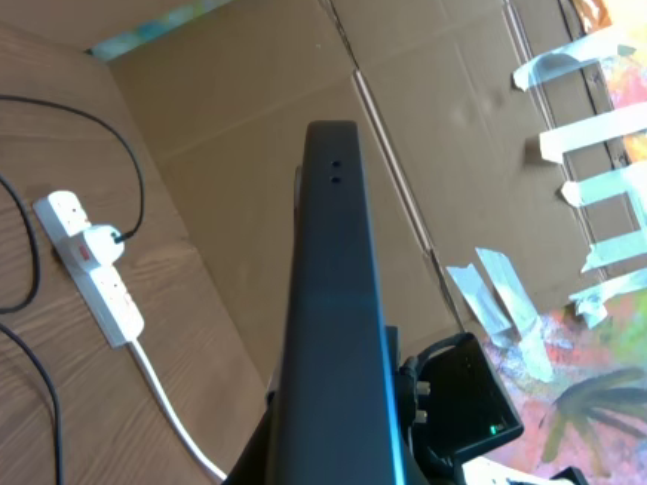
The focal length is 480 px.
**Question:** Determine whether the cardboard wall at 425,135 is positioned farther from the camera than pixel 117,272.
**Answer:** yes

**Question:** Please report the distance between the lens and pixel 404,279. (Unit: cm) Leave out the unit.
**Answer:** 99.9

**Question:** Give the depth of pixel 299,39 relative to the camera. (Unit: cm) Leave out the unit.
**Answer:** 92.0

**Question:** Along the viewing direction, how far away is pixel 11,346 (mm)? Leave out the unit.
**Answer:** 476

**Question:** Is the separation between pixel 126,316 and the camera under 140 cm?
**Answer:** yes

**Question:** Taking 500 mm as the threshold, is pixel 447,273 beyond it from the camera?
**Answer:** yes

